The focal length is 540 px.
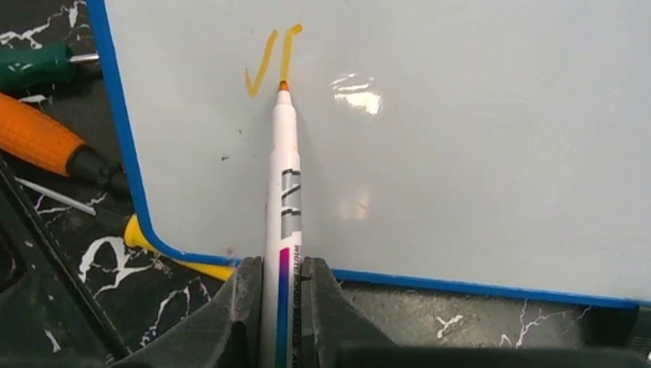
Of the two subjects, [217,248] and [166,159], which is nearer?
[166,159]

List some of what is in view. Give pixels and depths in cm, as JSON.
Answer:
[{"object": "board", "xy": [529, 127], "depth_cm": 19.1}, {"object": "thin white marker", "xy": [284, 189], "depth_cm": 13.9}]

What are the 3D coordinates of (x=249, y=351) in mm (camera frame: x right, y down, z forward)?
(-11, 25, 80)

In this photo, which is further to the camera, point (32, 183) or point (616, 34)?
point (32, 183)

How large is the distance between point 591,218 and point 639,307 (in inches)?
2.14

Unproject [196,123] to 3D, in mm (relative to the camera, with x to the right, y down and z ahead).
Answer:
(-48, -22, 200)

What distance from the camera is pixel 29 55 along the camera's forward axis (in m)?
0.284

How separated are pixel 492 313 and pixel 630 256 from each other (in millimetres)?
68

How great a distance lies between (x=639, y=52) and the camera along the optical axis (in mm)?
170

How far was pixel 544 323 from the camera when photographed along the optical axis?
26.3 centimetres

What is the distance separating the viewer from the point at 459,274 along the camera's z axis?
0.240m

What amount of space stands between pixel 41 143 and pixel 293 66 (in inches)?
6.10

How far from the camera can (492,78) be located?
18.0cm

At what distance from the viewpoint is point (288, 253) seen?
0.129 meters

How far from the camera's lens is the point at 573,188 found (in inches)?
8.10

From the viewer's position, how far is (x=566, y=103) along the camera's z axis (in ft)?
0.602

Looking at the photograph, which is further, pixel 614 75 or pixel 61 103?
pixel 61 103

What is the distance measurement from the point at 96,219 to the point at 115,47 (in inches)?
4.80
